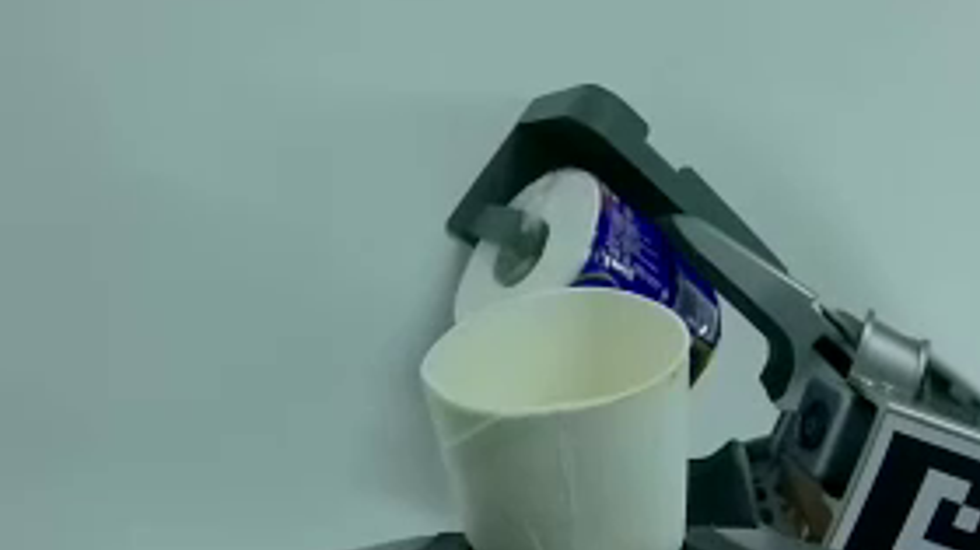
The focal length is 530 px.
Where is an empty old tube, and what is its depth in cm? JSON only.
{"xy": [565, 436], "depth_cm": 8.5}
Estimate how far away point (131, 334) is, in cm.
24.9
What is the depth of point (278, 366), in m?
0.286
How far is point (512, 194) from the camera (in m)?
0.315
